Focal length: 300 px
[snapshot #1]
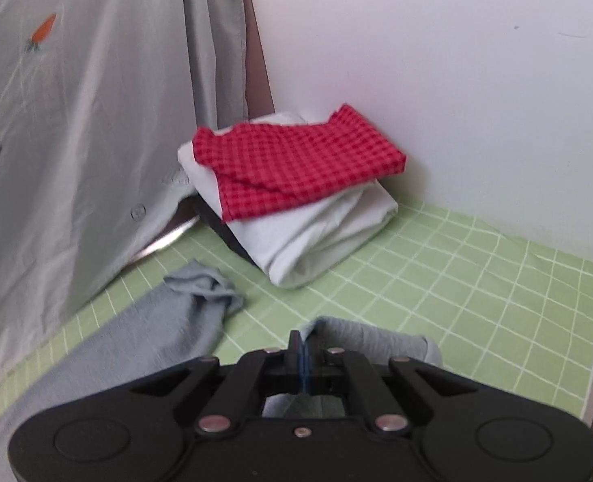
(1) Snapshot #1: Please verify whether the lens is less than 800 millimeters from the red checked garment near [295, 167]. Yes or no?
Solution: Yes
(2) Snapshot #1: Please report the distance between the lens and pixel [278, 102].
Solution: Looking through the camera, pixel [278, 102] is about 597 millimeters away.
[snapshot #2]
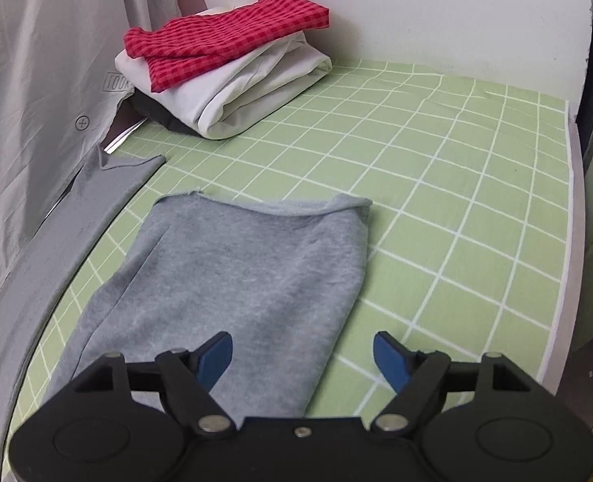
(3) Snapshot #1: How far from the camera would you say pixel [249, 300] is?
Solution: The camera is separated from pixel [249, 300] by 383 millimeters.
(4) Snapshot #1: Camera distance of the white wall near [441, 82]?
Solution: The distance from the camera to the white wall near [441, 82] is 334 millimeters.
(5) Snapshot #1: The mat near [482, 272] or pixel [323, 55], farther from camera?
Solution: Seen from the camera, of the mat near [482, 272] and pixel [323, 55] the further one is pixel [323, 55].
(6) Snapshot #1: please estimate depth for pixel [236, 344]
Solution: Pixel [236, 344] lies at roughly 329 millimeters from the camera.
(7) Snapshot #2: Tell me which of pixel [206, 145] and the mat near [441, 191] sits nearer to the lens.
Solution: Between the mat near [441, 191] and pixel [206, 145], the nearer to the camera turns out to be the mat near [441, 191].
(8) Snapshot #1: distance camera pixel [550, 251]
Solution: The z-distance from the camera to pixel [550, 251] is 316 millimeters.
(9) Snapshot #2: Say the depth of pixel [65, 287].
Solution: The camera sees pixel [65, 287] at a depth of 281 millimeters.
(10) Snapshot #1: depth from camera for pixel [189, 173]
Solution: From where the picture was taken, pixel [189, 173] is about 474 millimeters away.
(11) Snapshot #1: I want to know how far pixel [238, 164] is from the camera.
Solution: The distance from the camera to pixel [238, 164] comes out to 404 millimeters.
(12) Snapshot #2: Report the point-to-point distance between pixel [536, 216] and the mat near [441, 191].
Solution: Taking depth into account, pixel [536, 216] and the mat near [441, 191] are 83 millimeters apart.
